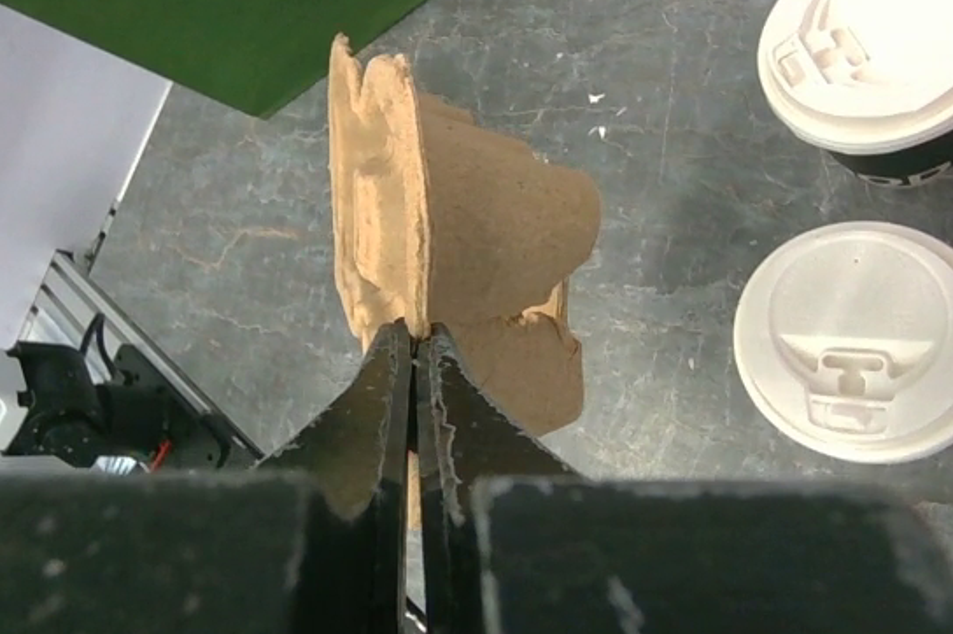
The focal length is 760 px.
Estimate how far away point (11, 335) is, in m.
0.90
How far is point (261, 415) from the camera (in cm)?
62.4
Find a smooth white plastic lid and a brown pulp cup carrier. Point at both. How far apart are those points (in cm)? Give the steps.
Smooth white plastic lid: pixel (873, 328), depth ≈ 27.3 cm
Brown pulp cup carrier: pixel (466, 219), depth ≈ 14.6 cm
Offset across the image ≈ 15.8 cm
Depth offset = 27.3 - 14.6 = 12.7 cm
Distance = √(offset across the image² + depth offset²) = √(15.8² + 12.7²) = 20.3 cm
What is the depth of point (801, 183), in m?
0.41
